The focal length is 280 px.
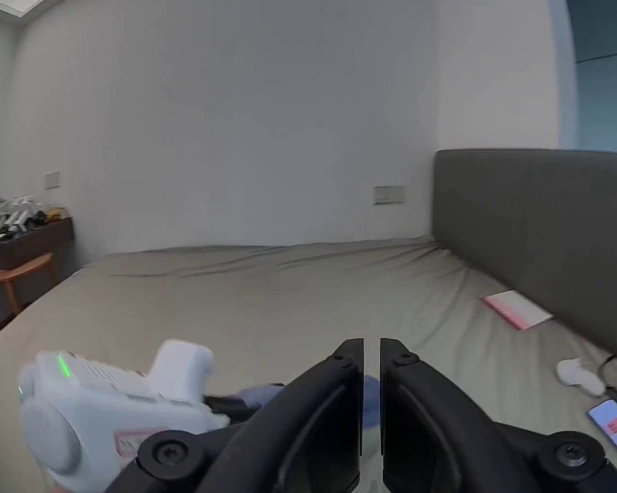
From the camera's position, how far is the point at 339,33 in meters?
1.159

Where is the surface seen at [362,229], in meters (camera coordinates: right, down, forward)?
(0.287, -0.093, 1.468)

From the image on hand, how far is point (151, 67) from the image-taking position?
1.180 m

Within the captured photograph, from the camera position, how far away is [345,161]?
4.478 ft

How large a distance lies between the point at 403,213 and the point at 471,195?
47.3 centimetres

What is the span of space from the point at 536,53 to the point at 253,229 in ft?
4.820

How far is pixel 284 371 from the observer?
0.601 metres

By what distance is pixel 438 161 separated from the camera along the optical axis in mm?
1264

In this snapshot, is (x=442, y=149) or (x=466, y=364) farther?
(x=442, y=149)

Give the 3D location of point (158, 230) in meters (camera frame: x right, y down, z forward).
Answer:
(-0.850, -0.075, 1.440)

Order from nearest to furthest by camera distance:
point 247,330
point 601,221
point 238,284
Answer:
point 601,221
point 247,330
point 238,284

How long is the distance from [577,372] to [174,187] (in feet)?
5.722

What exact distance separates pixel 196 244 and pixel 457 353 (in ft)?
4.396

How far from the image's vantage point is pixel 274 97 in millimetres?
1262

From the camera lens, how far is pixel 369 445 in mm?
388

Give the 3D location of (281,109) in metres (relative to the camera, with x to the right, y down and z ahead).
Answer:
(-0.158, -0.675, 1.281)

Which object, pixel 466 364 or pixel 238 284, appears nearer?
pixel 466 364

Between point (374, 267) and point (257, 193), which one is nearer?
point (374, 267)

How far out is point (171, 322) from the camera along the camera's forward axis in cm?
80.8

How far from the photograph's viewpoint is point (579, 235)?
1.546 ft

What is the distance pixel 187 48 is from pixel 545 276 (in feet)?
6.149

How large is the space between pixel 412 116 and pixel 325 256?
0.871m

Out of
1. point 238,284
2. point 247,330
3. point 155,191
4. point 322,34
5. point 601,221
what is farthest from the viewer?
point 155,191
